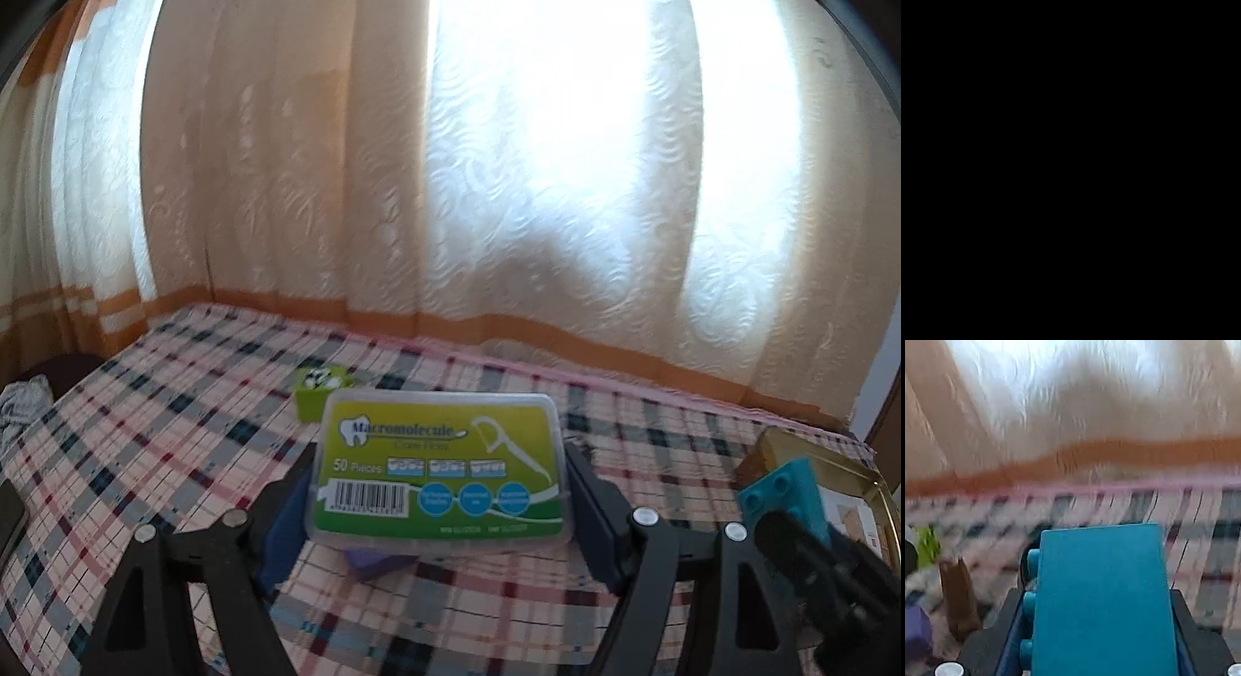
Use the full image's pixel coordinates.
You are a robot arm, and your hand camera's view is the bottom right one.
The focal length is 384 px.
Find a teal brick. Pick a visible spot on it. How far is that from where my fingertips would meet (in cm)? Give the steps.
Where the fingertips would meet: pixel (1095, 606), depth ≈ 12.9 cm
Teal brick: pixel (1104, 626), depth ≈ 9.8 cm
Ahead = object depth - fingertip depth = 9.8 - 12.9 = -3.1 cm
Right of the fingertips ≈ 0.2 cm
Down from the fingertips ≈ -0.3 cm
Total distance = sqrt(ahead^2 + right^2 + down^2) = sqrt((-3.1)^2 + 0.2^2 + (-0.3)^2) = 3.1 cm
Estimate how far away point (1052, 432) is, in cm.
42.1
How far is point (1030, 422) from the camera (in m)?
0.407
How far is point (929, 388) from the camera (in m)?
0.404
